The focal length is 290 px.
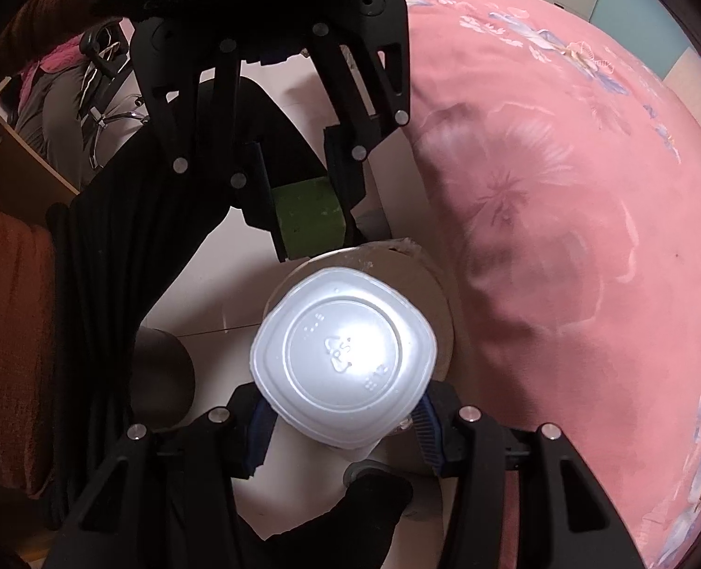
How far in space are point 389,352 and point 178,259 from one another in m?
0.33

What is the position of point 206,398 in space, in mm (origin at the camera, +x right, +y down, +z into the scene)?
(-351, 278, 598)

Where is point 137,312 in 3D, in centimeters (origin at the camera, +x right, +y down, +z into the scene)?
(-25.8, 3.2, 27.6)

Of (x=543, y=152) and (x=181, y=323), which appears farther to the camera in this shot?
(x=181, y=323)

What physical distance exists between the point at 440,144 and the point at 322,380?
15.7 cm

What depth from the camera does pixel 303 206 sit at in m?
0.13

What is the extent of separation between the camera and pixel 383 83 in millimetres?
106

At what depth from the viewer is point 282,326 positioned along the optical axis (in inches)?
2.89

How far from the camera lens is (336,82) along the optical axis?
10.0 centimetres

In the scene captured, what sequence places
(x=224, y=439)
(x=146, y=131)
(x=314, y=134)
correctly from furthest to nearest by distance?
(x=314, y=134) → (x=146, y=131) → (x=224, y=439)

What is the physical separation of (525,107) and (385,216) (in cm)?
54.9

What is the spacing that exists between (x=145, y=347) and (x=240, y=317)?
0.25 meters

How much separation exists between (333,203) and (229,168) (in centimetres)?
5.0

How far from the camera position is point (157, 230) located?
259 mm

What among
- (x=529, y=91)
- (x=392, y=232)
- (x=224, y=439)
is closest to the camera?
(x=224, y=439)

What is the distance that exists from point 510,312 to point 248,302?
25.04 inches

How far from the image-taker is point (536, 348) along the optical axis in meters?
0.11

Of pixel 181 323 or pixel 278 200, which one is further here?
pixel 181 323

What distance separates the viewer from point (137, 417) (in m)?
0.43

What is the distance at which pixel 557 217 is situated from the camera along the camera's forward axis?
108 millimetres

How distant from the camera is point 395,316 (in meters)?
0.07

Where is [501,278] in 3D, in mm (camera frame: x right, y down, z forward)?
(77, -4, 131)
